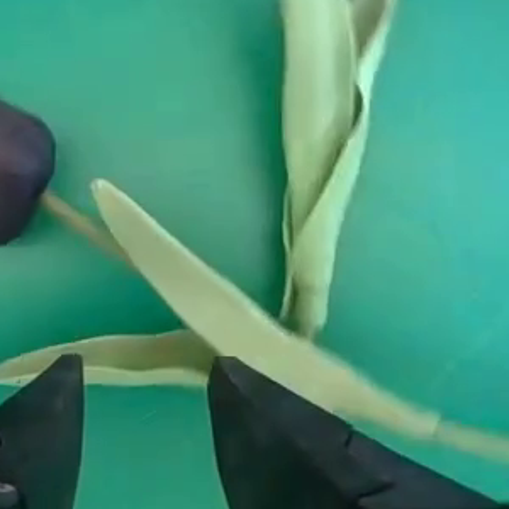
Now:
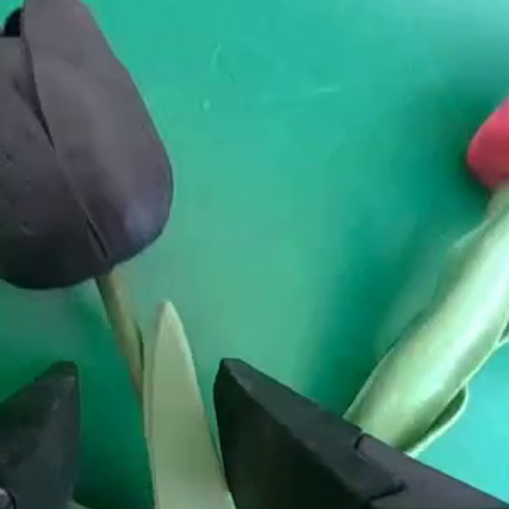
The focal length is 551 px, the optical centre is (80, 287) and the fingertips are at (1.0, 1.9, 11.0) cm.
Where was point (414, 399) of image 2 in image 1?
[317, 127]
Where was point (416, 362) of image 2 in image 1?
[301, 98]
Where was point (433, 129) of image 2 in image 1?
out of view
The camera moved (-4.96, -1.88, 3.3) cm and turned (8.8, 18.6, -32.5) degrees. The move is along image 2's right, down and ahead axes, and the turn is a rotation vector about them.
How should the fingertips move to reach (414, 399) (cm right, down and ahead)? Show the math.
Match in image 1: (317, 127)
Lens distortion: small
Without the rotation = (317, 127) rotated by (-8.8, -18.6, 32.5) degrees = (151, 311)
Shift in x = 151 - 414 = -263 px
Pixels from centre = 151 - 80 = 71 px
Depth = (focal length * move right - pixels from centre * move ahead) / shift = (551 * (-4.96) - 71 * 3.3) / (-263) = (-2732.96 - 234.3) / (-263) = -2967.26 / (-263) = 11.3 cm
Right of the camera ≈ 7.0 cm
Down from the camera ≈ 2.3 cm
Offset = (right, down, depth) - fingertips = (7.0, 2.3, 11.3) - (1.0, 1.9, 11.0) = (6.0, 0.4, 0.3) cm
Between the fingers? no
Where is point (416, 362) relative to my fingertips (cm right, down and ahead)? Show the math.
Match in image 1: (301, 98)
Lens distortion: small
Without the rotation = (301, 98) rotated by (-8.8, -18.6, 32.5) degrees = (153, 281)
Shift in x = 153 - 416 = -263 px
Pixels from centre = 153 - 80 = 73 px
Depth = (focal length * move right - pixels from centre * move ahead) / shift = (551 * (-4.96) - 73 * 3.3) / (-263) = (-2732.96 - 240.9) / (-263) = -2973.86 / (-263) = 11.3 cm
Right of the camera = (x - centre x) * depth / focal length = (416 - 80) * 11.3 / 551 = 6.9 cm
Down from the camera = (y - centre y) * depth / focal length = (362 - 287) * 11.3 / 551 = 1.5 cm
Offset = (right, down, depth) - fingertips = (6.9, 1.5, 11.3) - (1.0, 1.9, 11.0) = (5.9, -0.4, 0.3) cm
Between the fingers? no
